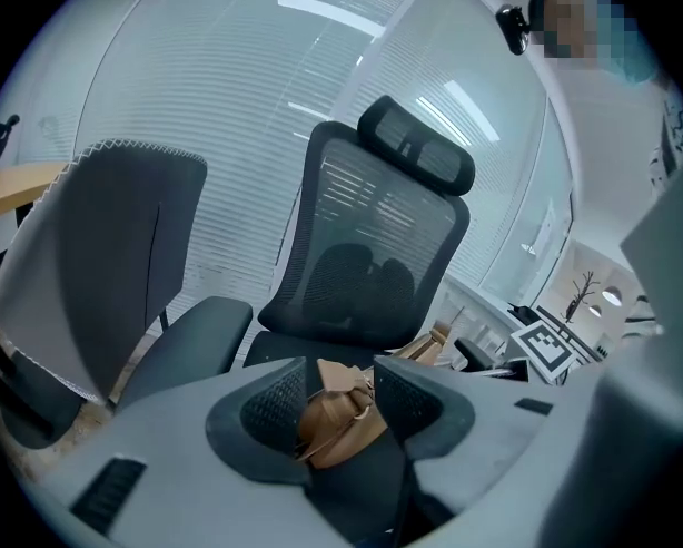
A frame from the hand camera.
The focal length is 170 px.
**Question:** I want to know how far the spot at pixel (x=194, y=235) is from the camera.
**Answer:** Roughly 43.7 centimetres.

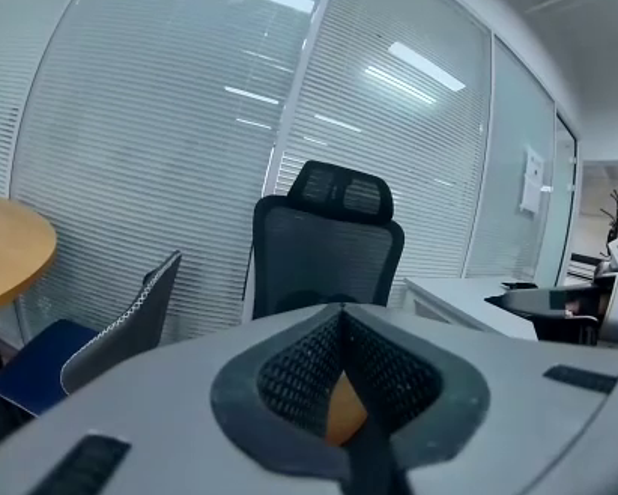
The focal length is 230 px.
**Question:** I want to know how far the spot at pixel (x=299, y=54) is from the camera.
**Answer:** Roughly 65.3 centimetres.

